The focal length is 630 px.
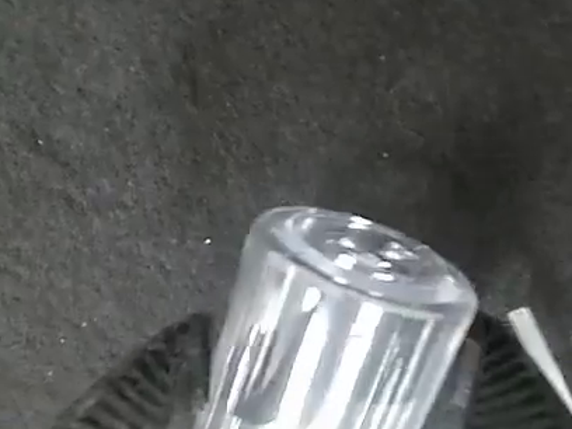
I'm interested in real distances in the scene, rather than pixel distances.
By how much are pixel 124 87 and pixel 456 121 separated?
6.6cm

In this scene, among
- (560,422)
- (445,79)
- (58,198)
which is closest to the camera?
(560,422)

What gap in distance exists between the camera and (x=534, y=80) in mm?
113

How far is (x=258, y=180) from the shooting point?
0.429ft

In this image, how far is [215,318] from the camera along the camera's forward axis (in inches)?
5.60

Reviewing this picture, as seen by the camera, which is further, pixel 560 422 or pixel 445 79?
pixel 445 79

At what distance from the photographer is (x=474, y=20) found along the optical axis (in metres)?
0.112

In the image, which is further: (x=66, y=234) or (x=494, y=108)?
(x=66, y=234)

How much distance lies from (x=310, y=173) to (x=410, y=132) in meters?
0.021

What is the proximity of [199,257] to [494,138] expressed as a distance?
0.066m

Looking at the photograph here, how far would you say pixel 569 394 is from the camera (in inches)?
5.08

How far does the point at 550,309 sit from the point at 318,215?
49 mm

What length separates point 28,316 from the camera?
0.514 ft

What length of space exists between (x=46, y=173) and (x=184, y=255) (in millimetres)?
36

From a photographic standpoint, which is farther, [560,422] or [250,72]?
[250,72]

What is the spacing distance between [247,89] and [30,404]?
0.103m

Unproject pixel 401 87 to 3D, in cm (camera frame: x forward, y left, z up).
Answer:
(11.9, -2.1, 2.3)

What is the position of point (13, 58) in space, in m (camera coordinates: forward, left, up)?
(0.136, 0.057, 0.033)

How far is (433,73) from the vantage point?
4.59 inches

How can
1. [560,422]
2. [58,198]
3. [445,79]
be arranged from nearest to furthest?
[560,422], [445,79], [58,198]

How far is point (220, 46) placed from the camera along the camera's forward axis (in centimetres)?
12.4

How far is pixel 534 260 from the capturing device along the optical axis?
0.402 ft

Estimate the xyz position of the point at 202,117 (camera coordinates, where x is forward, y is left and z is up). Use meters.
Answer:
(0.130, 0.017, 0.020)
